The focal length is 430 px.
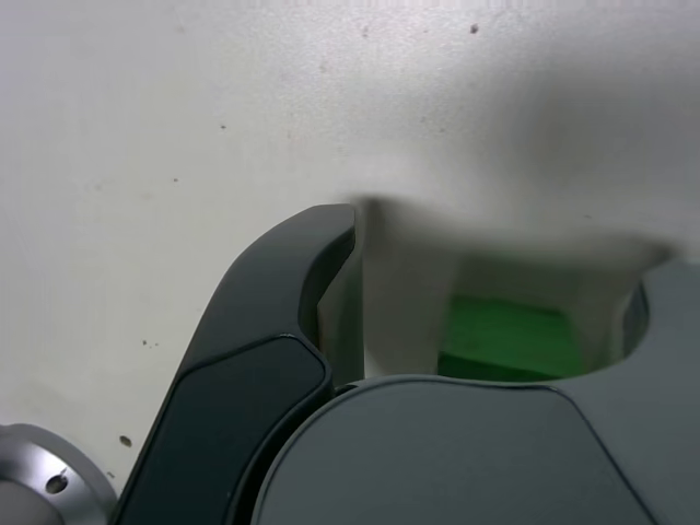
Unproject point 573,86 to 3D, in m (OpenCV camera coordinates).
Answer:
(0.061, -0.048, 0.114)

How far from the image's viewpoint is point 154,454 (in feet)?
0.203

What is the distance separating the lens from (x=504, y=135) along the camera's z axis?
0.125m

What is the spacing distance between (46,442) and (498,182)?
307 mm

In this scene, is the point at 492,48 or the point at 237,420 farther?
the point at 492,48

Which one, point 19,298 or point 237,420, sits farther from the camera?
point 19,298

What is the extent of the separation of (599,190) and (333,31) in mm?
92

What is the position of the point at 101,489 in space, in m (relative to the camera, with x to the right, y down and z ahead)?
(-0.158, 0.146, 0.272)

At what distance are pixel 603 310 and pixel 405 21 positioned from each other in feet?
0.352

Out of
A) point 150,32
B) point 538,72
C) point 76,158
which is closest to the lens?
point 538,72

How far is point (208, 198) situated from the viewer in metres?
0.168

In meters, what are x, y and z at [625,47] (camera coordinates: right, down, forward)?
(0.071, -0.055, 0.108)

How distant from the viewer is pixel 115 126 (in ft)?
0.550

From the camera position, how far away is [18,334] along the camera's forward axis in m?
0.247

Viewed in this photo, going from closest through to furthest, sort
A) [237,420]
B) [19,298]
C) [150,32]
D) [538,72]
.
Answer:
[237,420] < [538,72] < [150,32] < [19,298]

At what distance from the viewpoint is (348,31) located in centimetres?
12.7

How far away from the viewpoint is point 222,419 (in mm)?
65

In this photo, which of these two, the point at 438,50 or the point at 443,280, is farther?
the point at 443,280

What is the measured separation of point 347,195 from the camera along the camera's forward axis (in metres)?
0.148

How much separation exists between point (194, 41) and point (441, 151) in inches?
3.59

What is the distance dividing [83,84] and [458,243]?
15.4cm

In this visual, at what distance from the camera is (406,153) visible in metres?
0.136

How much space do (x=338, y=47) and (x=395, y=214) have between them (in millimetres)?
55
